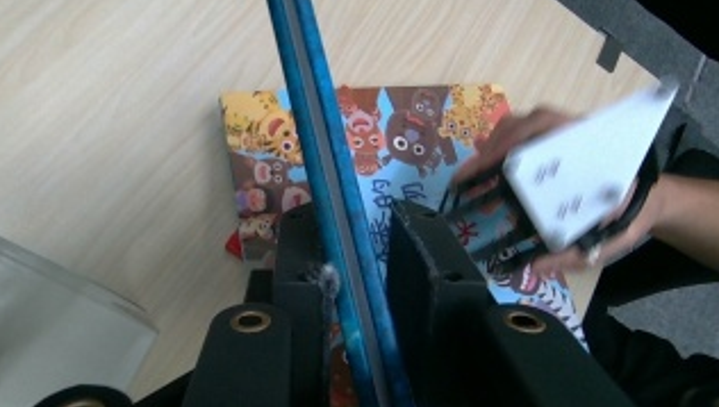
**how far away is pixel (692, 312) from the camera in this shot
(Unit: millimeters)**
Maybe 1405 mm.

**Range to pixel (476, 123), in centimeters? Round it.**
44 cm, roughly.

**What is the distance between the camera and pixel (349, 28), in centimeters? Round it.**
The camera is 47 cm from pixel (349, 28).

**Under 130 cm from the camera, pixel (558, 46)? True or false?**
true

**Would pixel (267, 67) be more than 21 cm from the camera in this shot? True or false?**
true

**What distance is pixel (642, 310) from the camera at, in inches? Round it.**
About 53 in from the camera.

